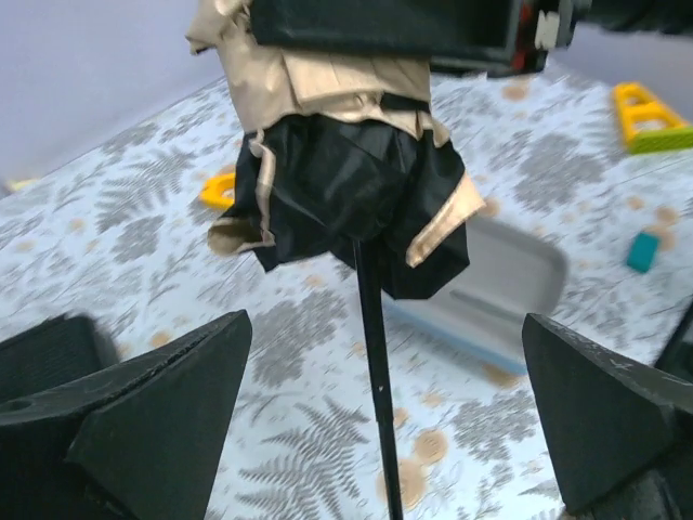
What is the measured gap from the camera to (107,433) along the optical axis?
82mm

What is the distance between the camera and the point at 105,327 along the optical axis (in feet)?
1.66

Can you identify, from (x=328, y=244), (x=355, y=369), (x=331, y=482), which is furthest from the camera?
(x=355, y=369)

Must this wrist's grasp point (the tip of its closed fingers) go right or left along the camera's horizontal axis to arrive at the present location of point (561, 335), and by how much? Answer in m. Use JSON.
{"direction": "right", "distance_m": 0.044}

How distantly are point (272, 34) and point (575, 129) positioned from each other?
0.61 meters

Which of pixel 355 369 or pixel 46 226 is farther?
pixel 46 226

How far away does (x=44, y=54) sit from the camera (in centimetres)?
58.7

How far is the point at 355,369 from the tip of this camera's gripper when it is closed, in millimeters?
319

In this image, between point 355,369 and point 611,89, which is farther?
point 611,89

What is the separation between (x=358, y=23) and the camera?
14.0 centimetres

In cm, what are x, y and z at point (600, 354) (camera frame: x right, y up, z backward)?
(5.7, -2.1, -9.9)

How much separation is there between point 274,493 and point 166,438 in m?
0.34

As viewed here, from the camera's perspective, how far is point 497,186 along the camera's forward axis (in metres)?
0.58

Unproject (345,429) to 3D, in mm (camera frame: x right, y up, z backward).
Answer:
(0, -154, -423)

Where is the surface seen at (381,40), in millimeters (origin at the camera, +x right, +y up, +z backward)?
(11, 66, -140)

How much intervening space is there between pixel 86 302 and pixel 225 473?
25.1 cm

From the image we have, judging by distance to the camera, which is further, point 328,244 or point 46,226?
point 46,226

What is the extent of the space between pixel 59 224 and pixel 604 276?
64.3cm

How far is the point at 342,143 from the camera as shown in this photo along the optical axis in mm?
145

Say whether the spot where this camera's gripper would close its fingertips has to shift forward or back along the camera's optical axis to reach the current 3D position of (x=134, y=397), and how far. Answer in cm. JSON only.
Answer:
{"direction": "back", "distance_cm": 5.9}

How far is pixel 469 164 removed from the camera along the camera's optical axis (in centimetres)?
60.4

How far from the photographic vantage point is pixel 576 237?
52.4 centimetres

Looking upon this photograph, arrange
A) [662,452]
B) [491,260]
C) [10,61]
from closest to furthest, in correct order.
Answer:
1. [662,452]
2. [491,260]
3. [10,61]

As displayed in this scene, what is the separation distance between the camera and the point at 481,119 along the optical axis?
0.65 m

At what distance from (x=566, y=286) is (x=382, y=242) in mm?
400

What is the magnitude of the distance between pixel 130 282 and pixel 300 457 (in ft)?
0.91

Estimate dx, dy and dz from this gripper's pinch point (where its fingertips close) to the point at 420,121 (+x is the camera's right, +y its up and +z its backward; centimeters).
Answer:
(1.3, 6.7, -0.7)
